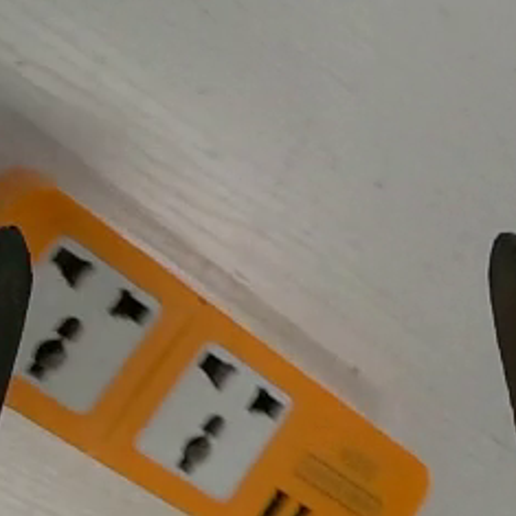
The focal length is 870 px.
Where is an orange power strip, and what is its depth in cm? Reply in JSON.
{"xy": [194, 413], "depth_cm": 22.8}
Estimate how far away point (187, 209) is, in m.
0.254
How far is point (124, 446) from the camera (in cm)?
22.0
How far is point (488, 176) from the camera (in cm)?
30.3
